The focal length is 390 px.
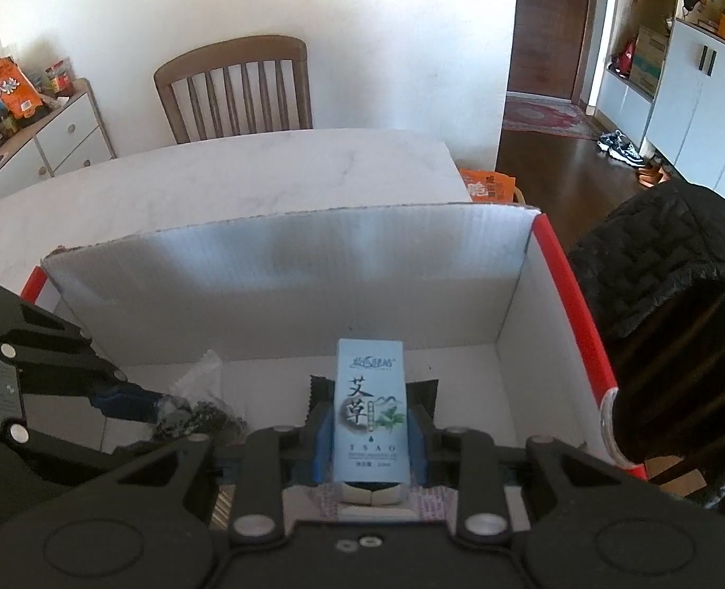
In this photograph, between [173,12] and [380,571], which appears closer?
[380,571]

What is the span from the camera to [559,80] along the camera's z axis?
234.0cm

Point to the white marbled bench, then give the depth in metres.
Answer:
(274, 170), 0.413 metres

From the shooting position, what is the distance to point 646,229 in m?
0.399

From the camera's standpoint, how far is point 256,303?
0.211 metres

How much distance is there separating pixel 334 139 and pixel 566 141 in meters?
2.177

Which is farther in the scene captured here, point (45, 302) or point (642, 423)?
point (642, 423)

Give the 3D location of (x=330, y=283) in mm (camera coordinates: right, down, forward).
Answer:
(-17, -6, 203)

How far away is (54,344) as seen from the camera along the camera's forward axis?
5.35 inches

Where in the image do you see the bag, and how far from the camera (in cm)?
(199, 409), 17.0 cm

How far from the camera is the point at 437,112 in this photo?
1.088 metres

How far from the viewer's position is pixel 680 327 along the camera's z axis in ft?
1.320

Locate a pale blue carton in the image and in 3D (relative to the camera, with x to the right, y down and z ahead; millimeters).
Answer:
(371, 410), at (3, 43, 141)

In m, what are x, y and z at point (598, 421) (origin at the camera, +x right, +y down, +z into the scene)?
(0.081, 0.043, 0.113)

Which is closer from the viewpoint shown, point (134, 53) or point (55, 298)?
point (55, 298)

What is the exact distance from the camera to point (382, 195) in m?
0.369

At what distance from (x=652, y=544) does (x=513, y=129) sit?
246.5cm

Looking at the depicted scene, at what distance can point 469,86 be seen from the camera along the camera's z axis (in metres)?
1.014

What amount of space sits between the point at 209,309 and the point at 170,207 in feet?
0.778

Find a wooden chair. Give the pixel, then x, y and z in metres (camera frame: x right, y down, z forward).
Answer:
(238, 53), at (-0.341, -0.664, 0.891)

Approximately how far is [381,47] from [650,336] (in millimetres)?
962
